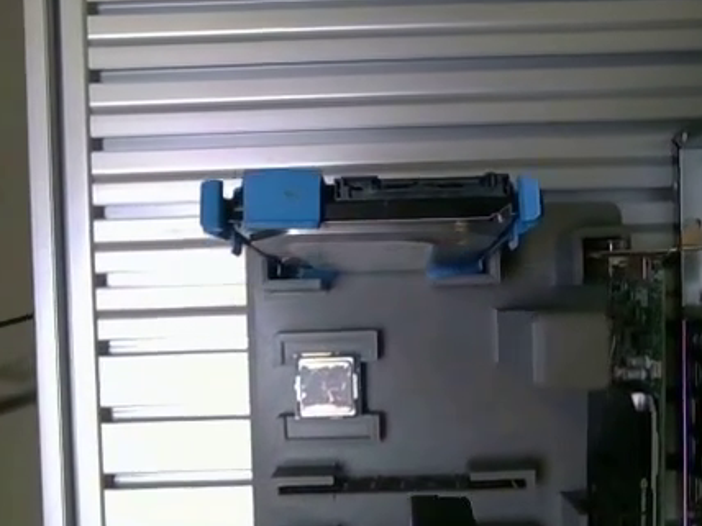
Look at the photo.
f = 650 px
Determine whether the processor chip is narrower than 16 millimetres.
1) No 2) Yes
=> 1
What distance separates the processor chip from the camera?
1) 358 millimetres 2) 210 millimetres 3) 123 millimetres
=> 1
